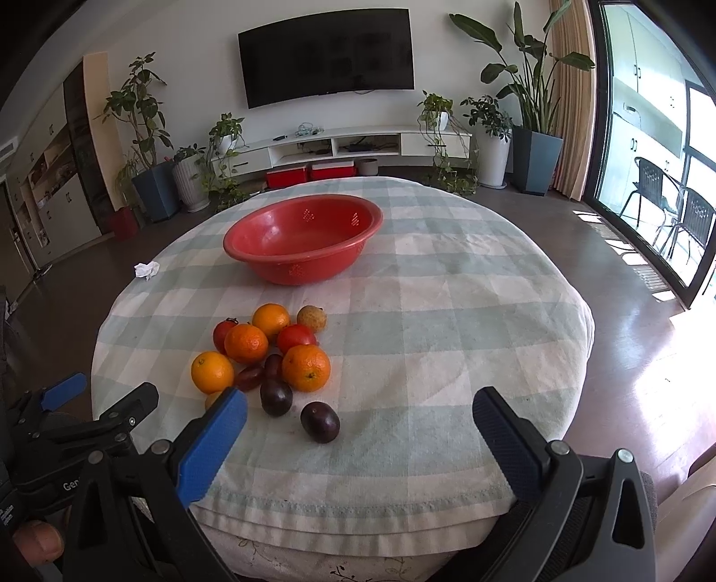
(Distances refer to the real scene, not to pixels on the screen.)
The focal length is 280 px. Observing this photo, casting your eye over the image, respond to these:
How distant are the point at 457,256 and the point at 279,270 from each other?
224mm

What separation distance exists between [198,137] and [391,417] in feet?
8.994

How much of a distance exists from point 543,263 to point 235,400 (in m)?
0.393

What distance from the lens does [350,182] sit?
595 mm

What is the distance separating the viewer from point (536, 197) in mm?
1772

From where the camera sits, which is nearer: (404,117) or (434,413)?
(434,413)

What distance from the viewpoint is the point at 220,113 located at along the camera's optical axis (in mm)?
1690

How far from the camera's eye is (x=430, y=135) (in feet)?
5.303

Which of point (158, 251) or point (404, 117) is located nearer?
point (158, 251)

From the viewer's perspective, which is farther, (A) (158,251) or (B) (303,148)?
(B) (303,148)

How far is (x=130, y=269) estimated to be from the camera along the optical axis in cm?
149.0

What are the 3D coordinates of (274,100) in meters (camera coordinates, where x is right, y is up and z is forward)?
(-0.691, 1.710, 1.667)

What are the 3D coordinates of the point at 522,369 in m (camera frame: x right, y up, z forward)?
(0.145, -0.052, 0.209)

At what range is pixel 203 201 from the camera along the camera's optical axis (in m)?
2.006

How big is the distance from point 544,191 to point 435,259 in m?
2.246

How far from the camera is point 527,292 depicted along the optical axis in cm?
27.5

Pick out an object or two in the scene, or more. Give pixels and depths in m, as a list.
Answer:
- small tan fruit (311, 318): 0.249 m
- red plastic bowl (302, 244): 0.387 m
- crumpled white tissue (147, 270): 0.362 m

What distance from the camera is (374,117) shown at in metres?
1.846
